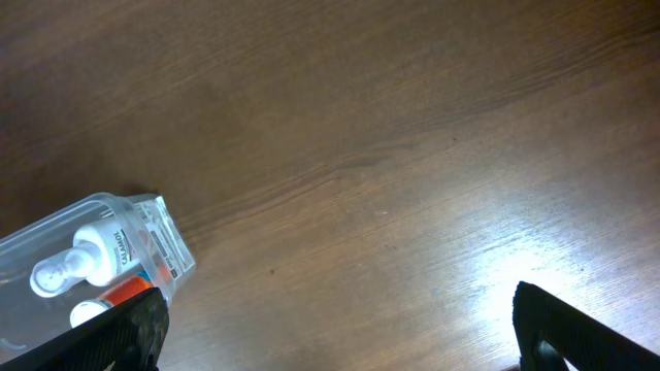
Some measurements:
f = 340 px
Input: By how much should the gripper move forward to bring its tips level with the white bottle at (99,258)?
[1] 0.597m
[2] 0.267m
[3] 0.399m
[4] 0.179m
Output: [4] 0.179m
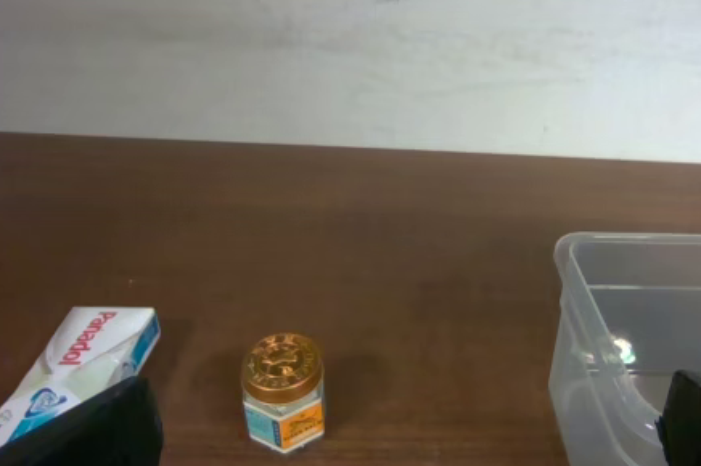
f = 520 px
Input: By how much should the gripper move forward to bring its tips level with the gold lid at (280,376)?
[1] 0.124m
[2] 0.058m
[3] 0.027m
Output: [1] 0.124m
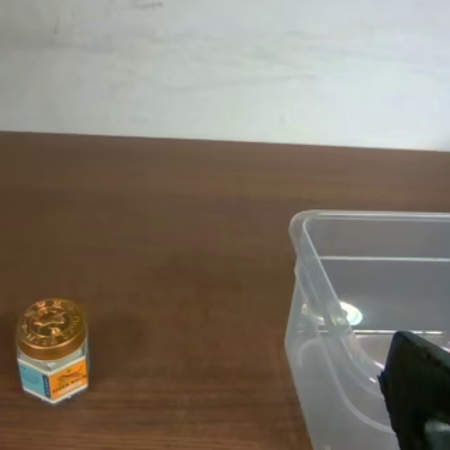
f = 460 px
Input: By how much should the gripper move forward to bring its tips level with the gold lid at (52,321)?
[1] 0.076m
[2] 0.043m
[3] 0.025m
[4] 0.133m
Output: [4] 0.133m
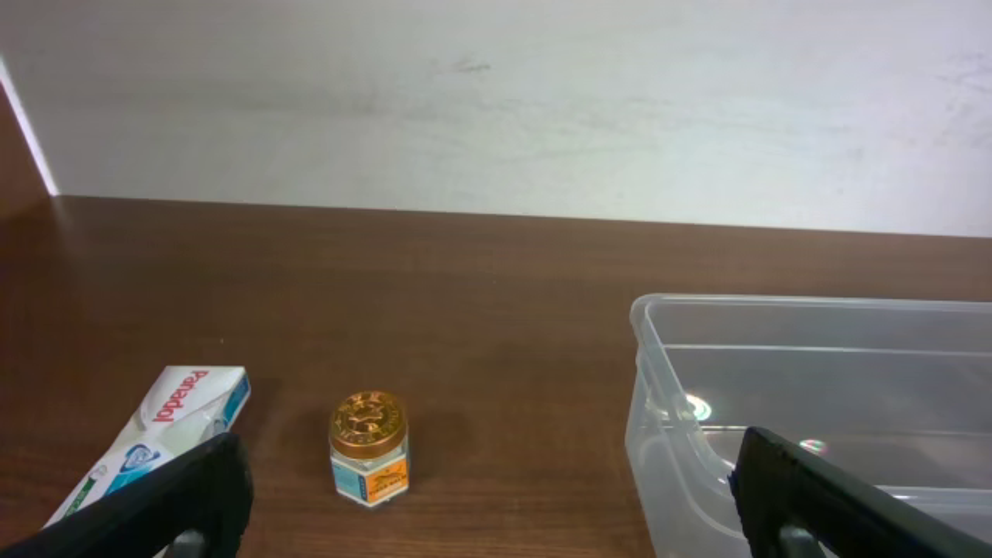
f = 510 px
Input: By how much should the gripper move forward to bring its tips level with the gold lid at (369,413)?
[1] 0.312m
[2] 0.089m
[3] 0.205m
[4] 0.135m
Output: [4] 0.135m
